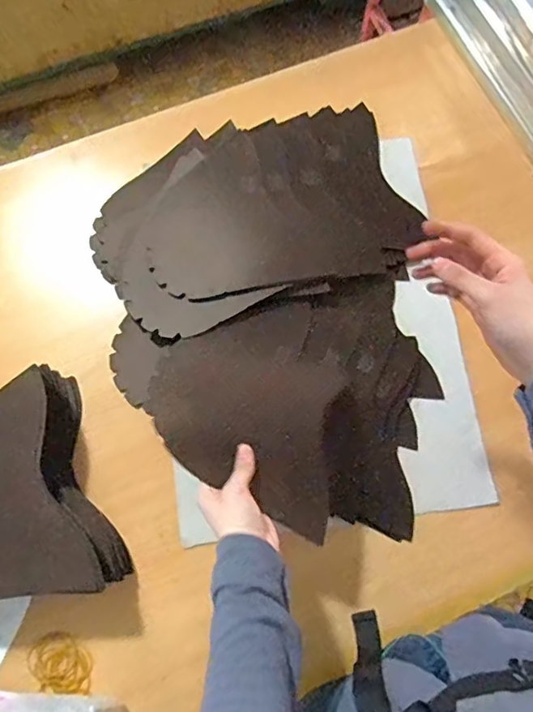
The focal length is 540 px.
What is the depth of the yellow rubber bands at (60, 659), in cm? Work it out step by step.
Endpoints: (27, 663), (93, 663)
Physical span ≈ 7.6 cm
Span in pixels = 93 - 27 = 66 px
Depth = focal length * physical span / span in pixels = 540 * 7.6 / 66 = 62.2 cm
